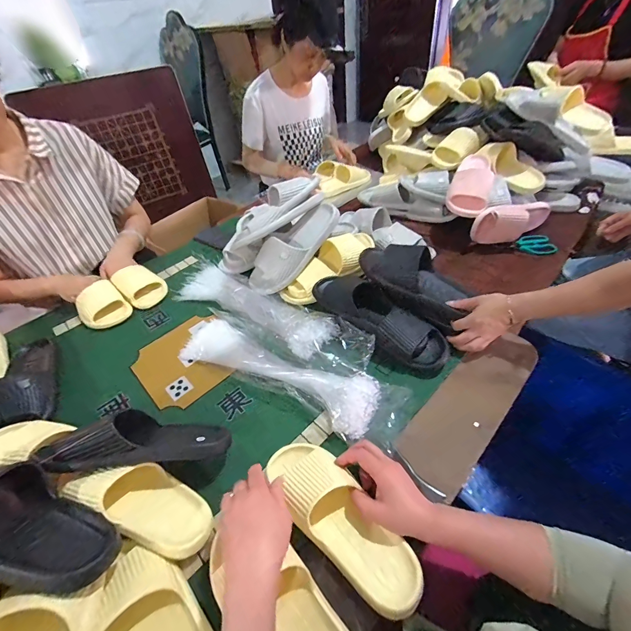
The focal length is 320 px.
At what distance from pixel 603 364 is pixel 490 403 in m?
0.378

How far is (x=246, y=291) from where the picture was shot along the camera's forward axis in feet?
2.608

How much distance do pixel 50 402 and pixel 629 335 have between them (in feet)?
3.962

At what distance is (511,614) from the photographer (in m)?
0.428

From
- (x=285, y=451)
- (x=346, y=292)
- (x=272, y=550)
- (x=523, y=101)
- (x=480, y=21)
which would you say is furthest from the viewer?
(x=480, y=21)

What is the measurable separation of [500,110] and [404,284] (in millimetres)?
845

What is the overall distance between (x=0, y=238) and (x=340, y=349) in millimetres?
920

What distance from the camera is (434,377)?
23.91 inches

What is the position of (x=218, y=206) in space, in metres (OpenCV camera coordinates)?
(-0.463, -0.524, 1.554)

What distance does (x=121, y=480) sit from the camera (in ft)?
1.483

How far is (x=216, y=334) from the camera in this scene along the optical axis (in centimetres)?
73.2

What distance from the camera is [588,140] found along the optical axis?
119.2cm

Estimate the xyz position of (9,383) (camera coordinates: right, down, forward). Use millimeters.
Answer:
(-609, 135, 643)

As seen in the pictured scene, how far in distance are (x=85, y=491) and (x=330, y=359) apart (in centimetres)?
41.2

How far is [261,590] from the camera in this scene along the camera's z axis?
33.4cm

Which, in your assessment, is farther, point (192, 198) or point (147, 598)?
point (192, 198)

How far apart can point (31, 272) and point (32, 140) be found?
0.340 meters

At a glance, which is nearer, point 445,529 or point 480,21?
point 445,529

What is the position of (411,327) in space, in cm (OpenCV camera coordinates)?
(19.0, 2.4, 64.4)

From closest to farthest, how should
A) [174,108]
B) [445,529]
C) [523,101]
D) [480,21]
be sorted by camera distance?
[445,529] < [523,101] < [480,21] < [174,108]

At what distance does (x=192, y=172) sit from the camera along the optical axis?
7.885 ft

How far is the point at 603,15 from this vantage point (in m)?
1.259

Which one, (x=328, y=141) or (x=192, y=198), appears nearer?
(x=328, y=141)
